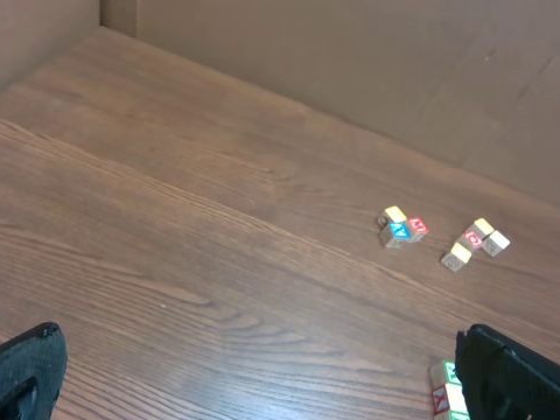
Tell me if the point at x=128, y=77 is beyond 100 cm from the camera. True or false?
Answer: False.
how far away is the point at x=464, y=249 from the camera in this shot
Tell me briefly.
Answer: 65.0 cm from the camera.
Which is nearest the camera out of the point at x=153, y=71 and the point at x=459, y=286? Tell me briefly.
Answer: I'd say the point at x=459, y=286.
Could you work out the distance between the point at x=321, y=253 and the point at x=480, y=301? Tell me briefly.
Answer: Straight line: 27.4 cm.
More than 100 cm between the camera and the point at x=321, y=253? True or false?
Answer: False.
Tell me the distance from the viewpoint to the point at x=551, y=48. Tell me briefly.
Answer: The camera is 69.4 cm from the point at x=551, y=48.
